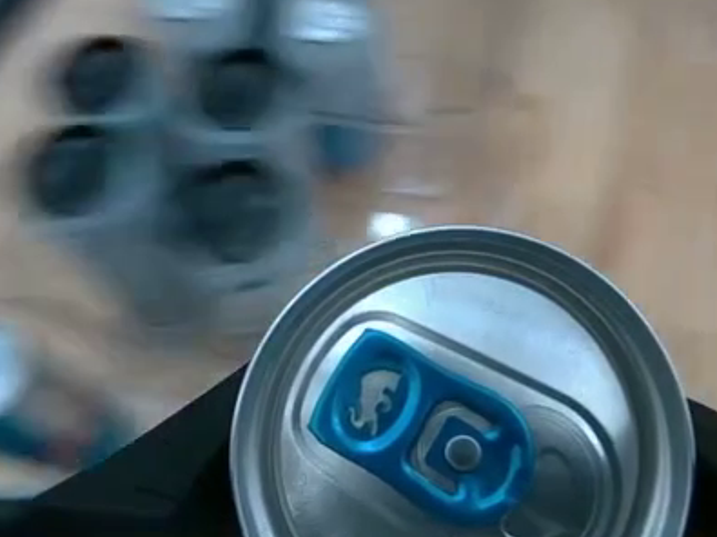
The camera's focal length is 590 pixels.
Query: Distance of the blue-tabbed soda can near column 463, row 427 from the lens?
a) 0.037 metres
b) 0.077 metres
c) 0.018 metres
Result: b) 0.077 metres
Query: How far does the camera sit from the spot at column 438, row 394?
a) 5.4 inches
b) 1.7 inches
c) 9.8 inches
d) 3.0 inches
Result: d) 3.0 inches
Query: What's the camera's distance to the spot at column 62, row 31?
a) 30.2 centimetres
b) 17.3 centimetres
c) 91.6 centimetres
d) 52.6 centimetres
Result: d) 52.6 centimetres
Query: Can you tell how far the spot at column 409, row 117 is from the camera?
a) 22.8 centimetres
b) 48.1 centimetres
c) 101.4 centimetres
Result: b) 48.1 centimetres
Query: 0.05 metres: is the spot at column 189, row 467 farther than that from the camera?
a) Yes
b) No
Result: a) Yes
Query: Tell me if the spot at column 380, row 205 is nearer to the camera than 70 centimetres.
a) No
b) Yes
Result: b) Yes
